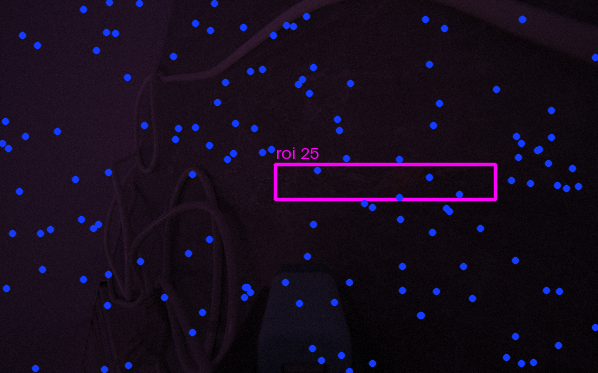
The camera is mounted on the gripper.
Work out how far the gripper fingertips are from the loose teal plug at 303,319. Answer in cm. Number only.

3.7

